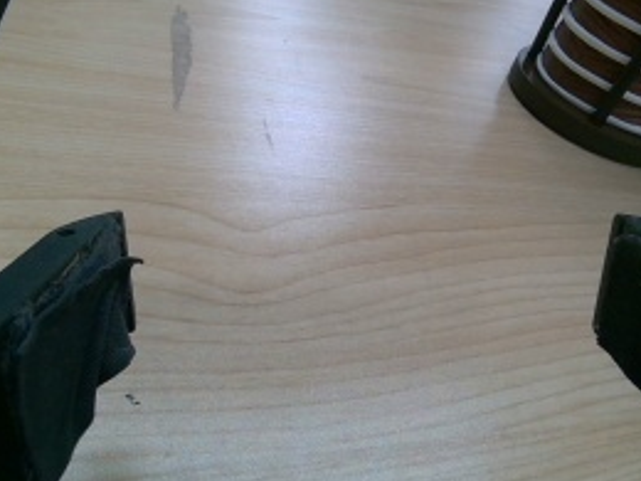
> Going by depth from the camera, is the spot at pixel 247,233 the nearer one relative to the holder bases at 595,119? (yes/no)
yes
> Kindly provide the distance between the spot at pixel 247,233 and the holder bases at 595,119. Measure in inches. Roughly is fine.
approx. 8 in
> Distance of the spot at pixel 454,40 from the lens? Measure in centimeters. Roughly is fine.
approx. 33 cm
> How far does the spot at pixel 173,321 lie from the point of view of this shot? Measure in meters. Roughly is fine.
approx. 0.14 m
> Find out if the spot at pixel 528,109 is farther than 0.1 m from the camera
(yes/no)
yes
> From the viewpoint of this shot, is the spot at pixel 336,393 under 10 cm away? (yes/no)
no
